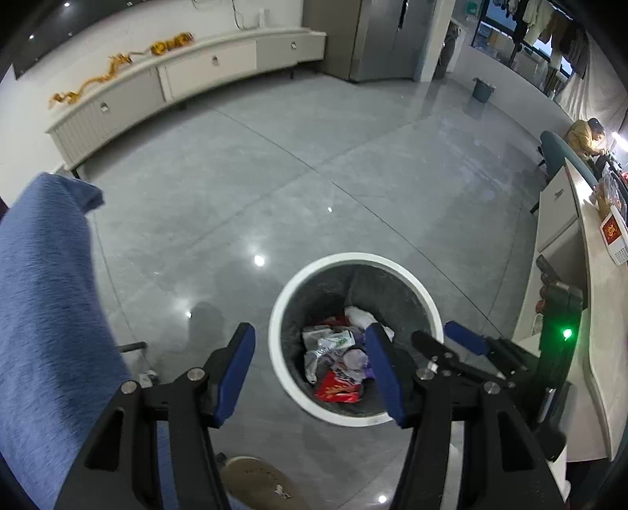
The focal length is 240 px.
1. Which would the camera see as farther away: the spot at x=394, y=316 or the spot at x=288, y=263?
The spot at x=288, y=263, by depth.
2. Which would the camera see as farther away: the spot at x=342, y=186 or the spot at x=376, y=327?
The spot at x=342, y=186, by depth.
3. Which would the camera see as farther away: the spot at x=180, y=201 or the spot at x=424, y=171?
The spot at x=424, y=171, by depth.
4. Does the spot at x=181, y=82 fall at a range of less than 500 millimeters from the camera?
Nope.
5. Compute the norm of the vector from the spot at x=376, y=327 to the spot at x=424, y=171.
Just about 1001 millimeters.
